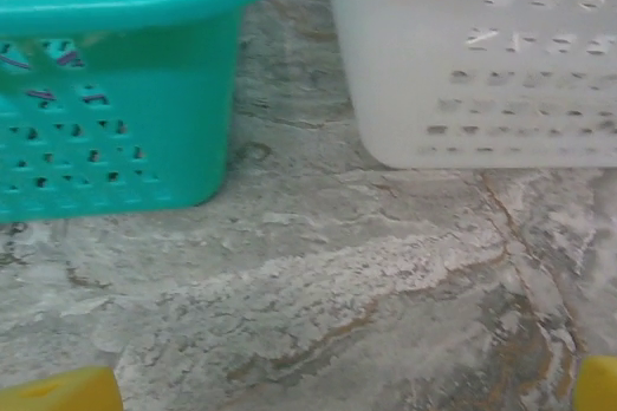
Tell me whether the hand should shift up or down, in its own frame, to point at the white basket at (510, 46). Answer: up
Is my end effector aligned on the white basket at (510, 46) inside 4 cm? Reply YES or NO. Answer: NO
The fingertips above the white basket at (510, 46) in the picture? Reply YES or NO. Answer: NO
